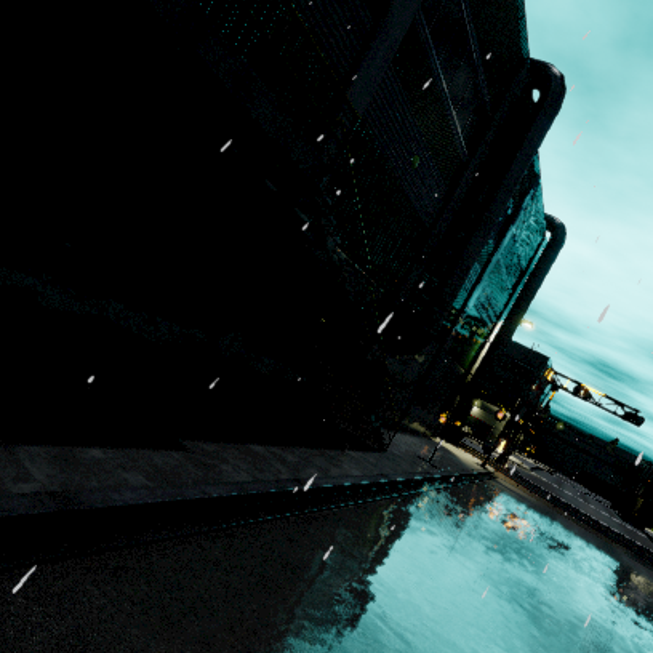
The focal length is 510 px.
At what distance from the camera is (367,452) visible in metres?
16.2

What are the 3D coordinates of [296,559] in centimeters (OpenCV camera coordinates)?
(-41, 332, 693)

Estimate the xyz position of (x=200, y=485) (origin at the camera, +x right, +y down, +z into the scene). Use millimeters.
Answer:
(-1749, 2265, 7086)

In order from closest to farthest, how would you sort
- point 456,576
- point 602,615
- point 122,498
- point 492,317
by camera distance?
point 122,498
point 456,576
point 602,615
point 492,317

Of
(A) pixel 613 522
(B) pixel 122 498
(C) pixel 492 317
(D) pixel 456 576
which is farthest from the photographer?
(A) pixel 613 522

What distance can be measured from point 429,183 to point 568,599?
529 inches

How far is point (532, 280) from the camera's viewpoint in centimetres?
3213

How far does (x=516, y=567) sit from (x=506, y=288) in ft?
73.0

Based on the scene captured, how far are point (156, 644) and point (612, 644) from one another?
1068 centimetres

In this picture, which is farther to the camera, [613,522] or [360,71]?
[613,522]

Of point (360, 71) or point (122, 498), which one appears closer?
point (122, 498)

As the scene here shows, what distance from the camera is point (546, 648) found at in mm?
8076

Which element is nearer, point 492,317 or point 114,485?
point 114,485

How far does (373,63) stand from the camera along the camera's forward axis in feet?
42.0

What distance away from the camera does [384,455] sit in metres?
17.2

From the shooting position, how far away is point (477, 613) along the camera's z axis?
26.7 ft

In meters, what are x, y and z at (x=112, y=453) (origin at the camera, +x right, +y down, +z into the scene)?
(-2.81, 1.72, 6.80)

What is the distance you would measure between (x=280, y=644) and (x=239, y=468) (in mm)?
3974

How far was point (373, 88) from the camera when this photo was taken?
13181 millimetres

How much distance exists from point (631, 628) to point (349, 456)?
345 inches

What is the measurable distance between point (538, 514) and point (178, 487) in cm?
2381

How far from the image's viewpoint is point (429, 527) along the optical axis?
1207 centimetres

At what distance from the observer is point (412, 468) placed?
690 inches
